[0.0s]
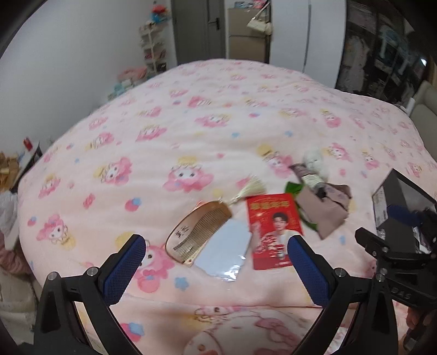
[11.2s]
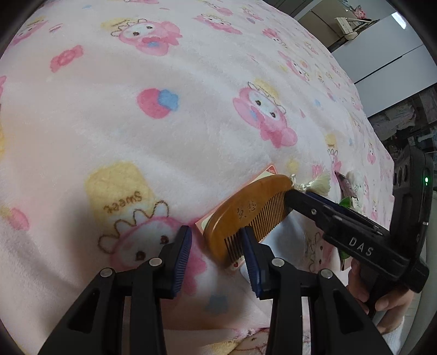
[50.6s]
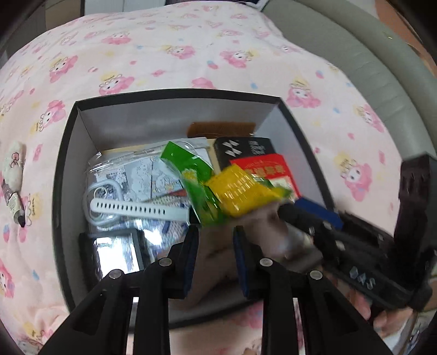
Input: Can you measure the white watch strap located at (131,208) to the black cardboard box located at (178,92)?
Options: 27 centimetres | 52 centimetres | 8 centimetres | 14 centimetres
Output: 14 centimetres
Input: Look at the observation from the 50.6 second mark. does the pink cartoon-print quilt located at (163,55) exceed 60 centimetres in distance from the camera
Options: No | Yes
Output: No
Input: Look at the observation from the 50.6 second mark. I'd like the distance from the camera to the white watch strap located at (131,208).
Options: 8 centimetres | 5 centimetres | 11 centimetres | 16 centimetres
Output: 16 centimetres
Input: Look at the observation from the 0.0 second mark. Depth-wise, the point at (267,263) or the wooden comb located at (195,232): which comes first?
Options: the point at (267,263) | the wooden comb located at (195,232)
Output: the point at (267,263)
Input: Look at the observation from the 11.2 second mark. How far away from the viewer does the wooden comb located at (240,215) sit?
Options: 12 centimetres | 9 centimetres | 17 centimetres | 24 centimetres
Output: 12 centimetres
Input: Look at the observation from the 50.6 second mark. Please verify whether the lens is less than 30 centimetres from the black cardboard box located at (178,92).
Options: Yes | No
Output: Yes
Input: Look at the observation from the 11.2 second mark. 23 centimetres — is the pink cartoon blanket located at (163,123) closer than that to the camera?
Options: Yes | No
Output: Yes
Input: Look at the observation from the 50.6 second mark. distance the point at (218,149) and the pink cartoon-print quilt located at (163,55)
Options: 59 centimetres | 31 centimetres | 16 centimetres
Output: 31 centimetres
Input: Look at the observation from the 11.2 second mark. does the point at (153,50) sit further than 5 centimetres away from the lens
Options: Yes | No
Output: Yes
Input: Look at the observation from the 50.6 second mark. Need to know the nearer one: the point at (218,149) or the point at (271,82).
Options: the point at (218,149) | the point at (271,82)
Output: the point at (218,149)
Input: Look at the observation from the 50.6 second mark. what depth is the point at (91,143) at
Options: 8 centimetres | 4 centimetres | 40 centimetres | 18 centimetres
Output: 18 centimetres
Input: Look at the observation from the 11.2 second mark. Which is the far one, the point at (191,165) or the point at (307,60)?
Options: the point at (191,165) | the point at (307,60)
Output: the point at (307,60)
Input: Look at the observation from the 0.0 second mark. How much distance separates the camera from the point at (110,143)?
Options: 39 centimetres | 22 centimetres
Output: 39 centimetres
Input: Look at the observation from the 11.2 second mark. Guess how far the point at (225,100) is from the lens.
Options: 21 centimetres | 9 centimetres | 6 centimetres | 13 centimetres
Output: 13 centimetres
